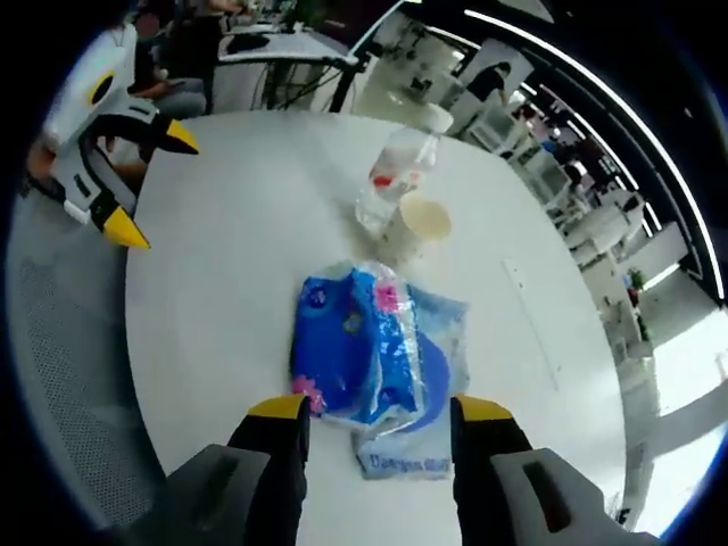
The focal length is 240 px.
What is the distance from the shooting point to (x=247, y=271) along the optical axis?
223 millimetres

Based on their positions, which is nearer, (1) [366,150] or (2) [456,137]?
(1) [366,150]

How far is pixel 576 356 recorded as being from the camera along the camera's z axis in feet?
1.386

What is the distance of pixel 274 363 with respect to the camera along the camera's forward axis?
0.196 meters

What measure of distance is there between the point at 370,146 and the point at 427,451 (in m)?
0.509

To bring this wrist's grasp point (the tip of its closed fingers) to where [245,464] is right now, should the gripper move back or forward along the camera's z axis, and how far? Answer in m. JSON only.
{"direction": "back", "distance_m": 0.079}

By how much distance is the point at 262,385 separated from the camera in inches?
7.19

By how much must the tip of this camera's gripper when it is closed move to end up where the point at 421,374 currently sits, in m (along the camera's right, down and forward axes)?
(0.029, 0.025, 0.069)

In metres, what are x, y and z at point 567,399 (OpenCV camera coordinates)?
(0.403, 0.246, 0.341)

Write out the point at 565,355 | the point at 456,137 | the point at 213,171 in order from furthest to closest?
1. the point at 456,137
2. the point at 565,355
3. the point at 213,171

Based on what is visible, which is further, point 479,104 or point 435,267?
point 479,104

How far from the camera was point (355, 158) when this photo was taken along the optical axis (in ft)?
1.268

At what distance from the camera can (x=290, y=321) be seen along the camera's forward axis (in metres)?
0.221

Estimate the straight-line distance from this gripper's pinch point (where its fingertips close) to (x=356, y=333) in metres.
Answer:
0.077

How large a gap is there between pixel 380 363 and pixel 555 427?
0.413 m

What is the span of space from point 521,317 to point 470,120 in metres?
3.163

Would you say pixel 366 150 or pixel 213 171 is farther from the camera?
pixel 366 150

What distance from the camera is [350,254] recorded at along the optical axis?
0.286m

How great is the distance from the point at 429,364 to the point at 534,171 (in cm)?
275.3

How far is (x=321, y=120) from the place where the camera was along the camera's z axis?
0.417 m

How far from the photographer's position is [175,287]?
0.593 feet

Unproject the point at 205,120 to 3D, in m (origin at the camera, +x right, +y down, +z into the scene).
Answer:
(-0.331, -0.318, 0.296)

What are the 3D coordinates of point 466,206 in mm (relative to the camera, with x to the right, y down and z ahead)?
(193, -162, 465)

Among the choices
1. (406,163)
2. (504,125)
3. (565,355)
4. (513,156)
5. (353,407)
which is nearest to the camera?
(353,407)

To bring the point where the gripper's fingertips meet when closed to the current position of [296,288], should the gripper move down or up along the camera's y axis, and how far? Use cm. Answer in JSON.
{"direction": "up", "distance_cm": 5.0}

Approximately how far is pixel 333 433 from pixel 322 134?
471 mm

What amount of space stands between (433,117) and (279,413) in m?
0.254
